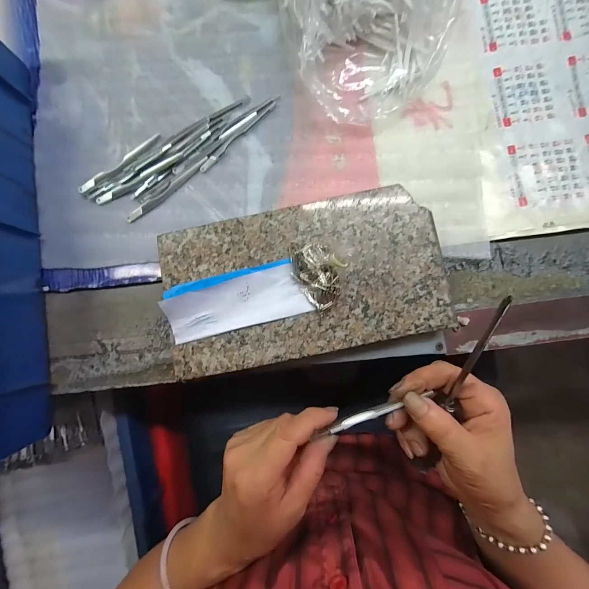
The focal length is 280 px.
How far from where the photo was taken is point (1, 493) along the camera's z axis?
0.445 m

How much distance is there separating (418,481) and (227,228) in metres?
0.332

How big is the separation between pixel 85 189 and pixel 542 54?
48.3cm

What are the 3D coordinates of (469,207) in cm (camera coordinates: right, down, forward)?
(16.7, -8.3, 26.8)

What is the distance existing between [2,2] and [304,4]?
35.2cm

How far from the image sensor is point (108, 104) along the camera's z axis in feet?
1.000

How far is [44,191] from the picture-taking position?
0.980 feet

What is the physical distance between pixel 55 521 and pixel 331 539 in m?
0.493

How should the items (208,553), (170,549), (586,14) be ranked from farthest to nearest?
(586,14) > (170,549) > (208,553)

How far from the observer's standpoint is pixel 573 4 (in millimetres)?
285

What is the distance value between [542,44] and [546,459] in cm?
113.2

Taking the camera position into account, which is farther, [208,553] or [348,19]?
[348,19]

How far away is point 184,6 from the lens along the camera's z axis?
31.0 centimetres

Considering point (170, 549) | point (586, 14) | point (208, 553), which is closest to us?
point (208, 553)

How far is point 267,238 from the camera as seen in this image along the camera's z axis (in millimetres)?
250

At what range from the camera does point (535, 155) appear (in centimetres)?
27.3

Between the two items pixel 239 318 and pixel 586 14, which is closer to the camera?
pixel 239 318

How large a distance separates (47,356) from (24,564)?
1.385ft

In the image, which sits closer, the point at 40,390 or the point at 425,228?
the point at 425,228

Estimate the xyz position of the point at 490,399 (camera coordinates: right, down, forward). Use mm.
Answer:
(140, 75, 200)

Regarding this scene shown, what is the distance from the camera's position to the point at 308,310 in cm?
24.1

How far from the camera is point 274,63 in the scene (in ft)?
0.965

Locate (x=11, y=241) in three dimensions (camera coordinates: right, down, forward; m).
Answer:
(-0.258, -0.048, 0.255)
